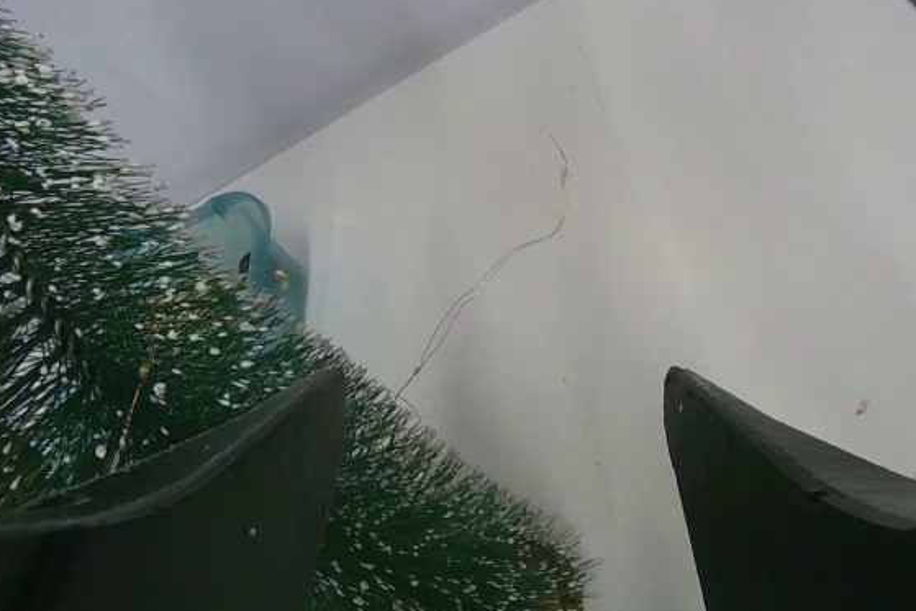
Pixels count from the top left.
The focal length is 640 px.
Prompt: Work out how far left or right the tree is from the claw. Use cm.
Response: From here, 8.1 centimeters to the left.

